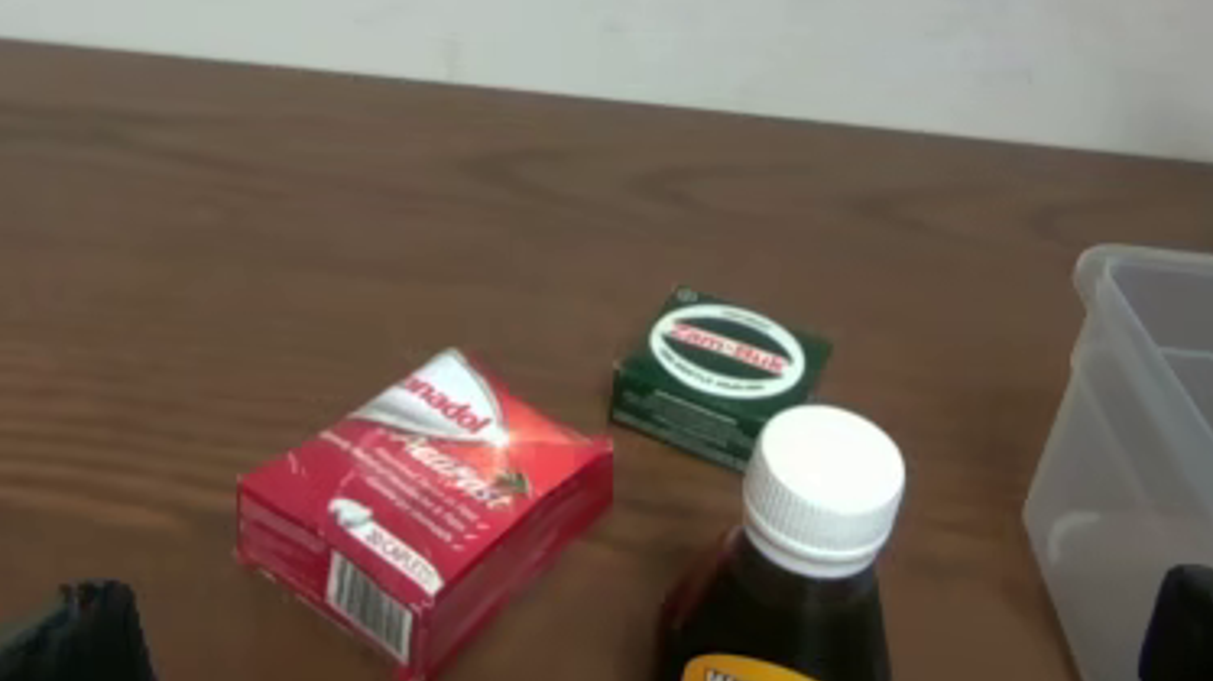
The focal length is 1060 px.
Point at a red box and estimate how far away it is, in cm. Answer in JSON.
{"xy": [407, 517], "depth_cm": 28.1}
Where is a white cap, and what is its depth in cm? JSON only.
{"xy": [825, 478], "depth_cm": 20.3}
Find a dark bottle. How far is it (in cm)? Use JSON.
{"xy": [767, 679], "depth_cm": 22.1}
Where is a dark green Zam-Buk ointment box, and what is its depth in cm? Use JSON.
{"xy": [724, 368], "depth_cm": 37.0}
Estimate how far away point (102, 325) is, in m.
0.393
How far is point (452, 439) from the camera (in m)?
0.306
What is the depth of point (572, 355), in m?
0.411
